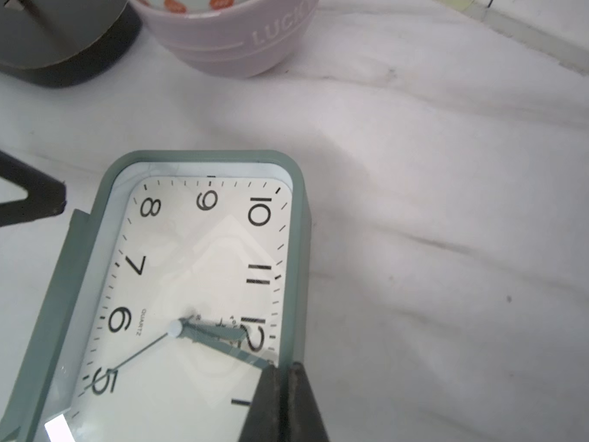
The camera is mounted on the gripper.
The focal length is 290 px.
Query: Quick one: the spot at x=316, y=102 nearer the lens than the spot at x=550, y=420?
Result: No.
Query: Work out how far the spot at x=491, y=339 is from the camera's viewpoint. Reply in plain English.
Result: The distance between the lens and the spot at x=491, y=339 is 5.2 inches.
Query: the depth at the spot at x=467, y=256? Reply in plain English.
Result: The range from the camera to the spot at x=467, y=256 is 5.7 inches.
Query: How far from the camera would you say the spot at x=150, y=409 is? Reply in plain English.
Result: From where the picture was taken, the spot at x=150, y=409 is about 4.2 inches away.
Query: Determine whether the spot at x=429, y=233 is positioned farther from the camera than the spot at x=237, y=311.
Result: Yes.
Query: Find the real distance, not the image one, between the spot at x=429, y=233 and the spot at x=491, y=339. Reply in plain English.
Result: Taking depth into account, the spot at x=429, y=233 and the spot at x=491, y=339 are 2.0 inches apart.
